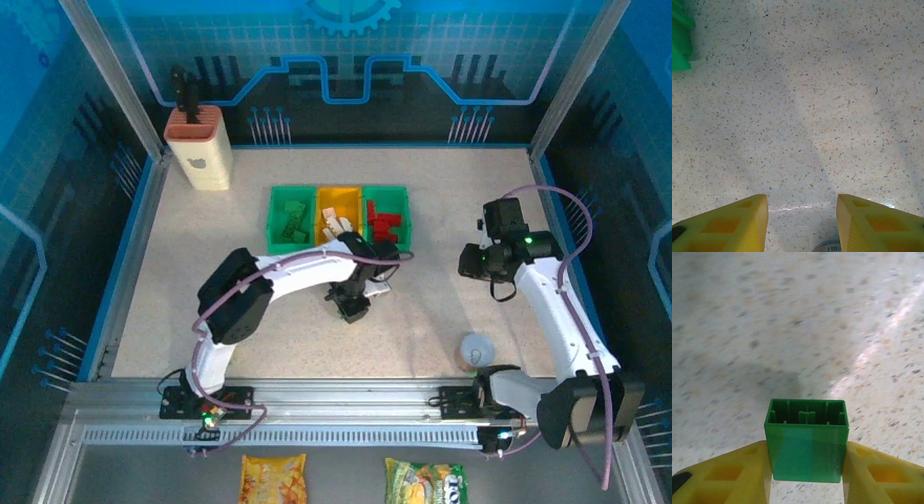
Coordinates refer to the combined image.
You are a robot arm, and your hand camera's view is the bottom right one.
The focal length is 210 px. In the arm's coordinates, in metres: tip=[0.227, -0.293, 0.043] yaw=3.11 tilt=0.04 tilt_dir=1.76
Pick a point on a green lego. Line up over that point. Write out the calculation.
Green lego: at (806, 441)
Where the gripper would land: (806, 452)
Error right in the image ≈ 0.001 m
Error up in the image ≈ 0.013 m
Image right, in the arm's axes = (cos(yaw), sin(yaw)) = (cos(3.11), sin(3.11)) = (-1.000, 0.032)
Image up, in the arm's axes = (-sin(yaw), cos(yaw)) = (-0.032, -1.000)
Move = error right × image right + error up × image up = 0.001 × (-1.000, 0.032) + 0.013 × (-0.032, -1.000) = (-0.001, -0.013) m
Target = tip + move = (0.227, -0.293) + (-0.001, -0.013) = (0.226, -0.306) m
Length of the move = √((-0.001)² + (-0.013)²) = 0.013 m
Lined up already (within 0.02 m)? 0.013 < 0.02, so yes
